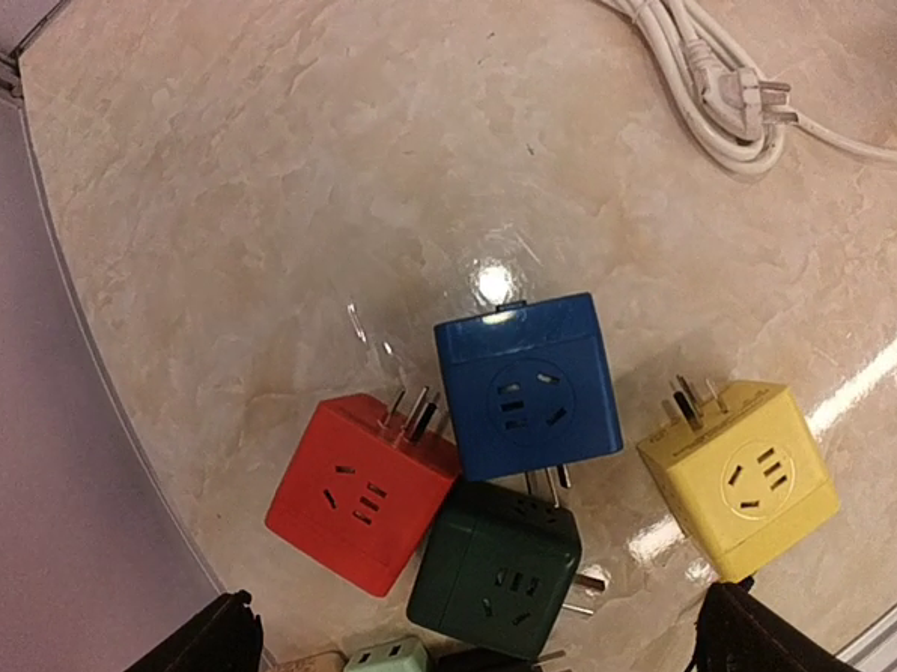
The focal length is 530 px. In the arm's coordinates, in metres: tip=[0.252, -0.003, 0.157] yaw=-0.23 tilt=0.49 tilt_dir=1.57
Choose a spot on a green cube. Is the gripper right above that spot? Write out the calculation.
Green cube: at (503, 552)
Spot straight below the gripper: (513, 476)
Offset right in the picture ≈ -0.001 m
Offset up in the picture ≈ -0.019 m
Picture right, in the arm's axes = (cos(yaw), sin(yaw)) = (cos(-0.23), sin(-0.23)) = (0.974, -0.228)
Picture up, in the arm's axes = (-sin(yaw), cos(yaw)) = (0.228, 0.974)
Move = offset right · picture right + offset up · picture up = -0.001 · (0.974, -0.228) + (-0.019) · (0.228, 0.974) = (-0.005, -0.018) m
Goal = tip + move = (0.252, -0.003) + (-0.005, -0.018) = (0.247, -0.021) m
Distance to move = √((-0.005)² + (-0.018)²) = 0.019 m
Lined up (within 0.02 m)? 0.019 < 0.02, so yes
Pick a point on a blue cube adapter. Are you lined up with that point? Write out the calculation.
Blue cube adapter: at (526, 376)
Spot straight below the gripper: (513, 476)
Offset right in the picture ≈ 0.008 m
Offset up in the picture ≈ 0.047 m
Picture right, in the arm's axes = (cos(yaw), sin(yaw)) = (cos(-0.23), sin(-0.23)) = (0.974, -0.228)
Picture up, in the arm's axes = (-sin(yaw), cos(yaw)) = (0.228, 0.974)
Move = offset right · picture right + offset up · picture up = 0.008 · (0.974, -0.228) + 0.047 · (0.228, 0.974) = (0.019, 0.044) m
Goal = tip + move = (0.252, -0.003) + (0.019, 0.044) = (0.271, 0.041) m
Distance to move = √(0.019² + 0.044²) = 0.048 m
Lined up (within 0.02 m)? 0.048 ≥ 0.02, so no
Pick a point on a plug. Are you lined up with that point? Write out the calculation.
Plug: at (369, 477)
Spot straight below the gripper: (513, 476)
Offset right in the picture ≈ -0.050 m
Offset up in the picture ≈ 0.011 m
Picture right, in the arm's axes = (cos(yaw), sin(yaw)) = (cos(-0.23), sin(-0.23)) = (0.974, -0.228)
Picture up, in the arm's axes = (-sin(yaw), cos(yaw)) = (0.228, 0.974)
Move = offset right · picture right + offset up · picture up = -0.050 · (0.974, -0.228) + 0.011 · (0.228, 0.974) = (-0.046, 0.022) m
Goal = tip + move = (0.252, -0.003) + (-0.046, 0.022) = (0.206, 0.019) m
Distance to move = √((-0.046)² + 0.022²) = 0.051 m
Lined up (within 0.02 m)? 0.051 ≥ 0.02, so no
